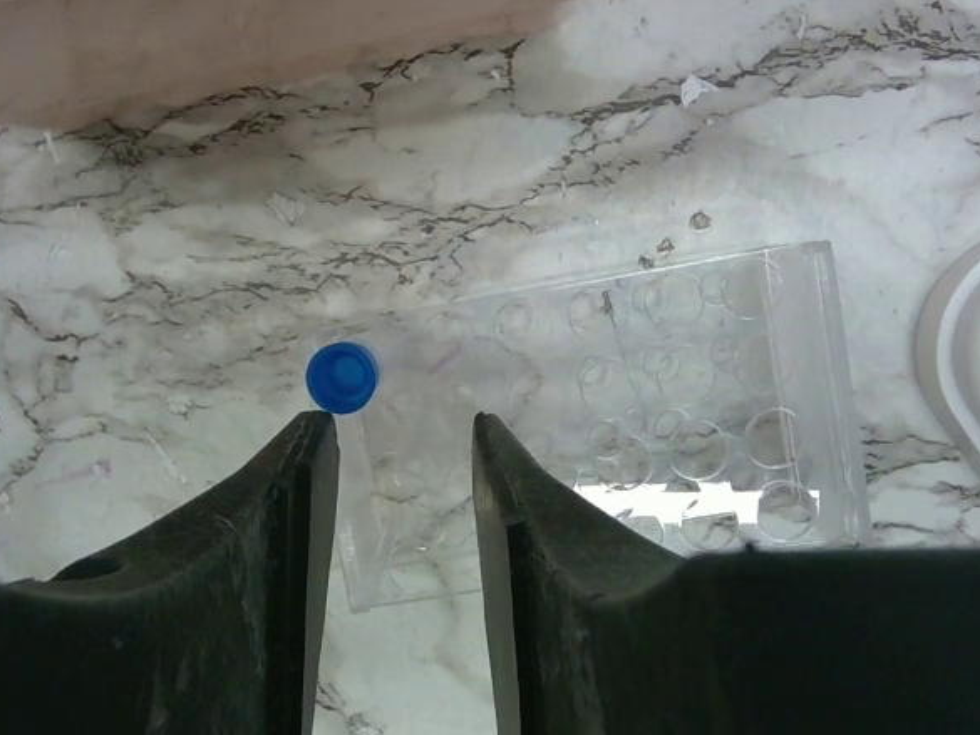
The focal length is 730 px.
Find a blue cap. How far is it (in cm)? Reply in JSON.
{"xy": [342, 374], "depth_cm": 12.9}
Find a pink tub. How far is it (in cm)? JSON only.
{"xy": [71, 24], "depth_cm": 11.1}
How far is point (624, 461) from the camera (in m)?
0.215
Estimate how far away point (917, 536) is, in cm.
21.1
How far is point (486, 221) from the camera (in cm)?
21.2
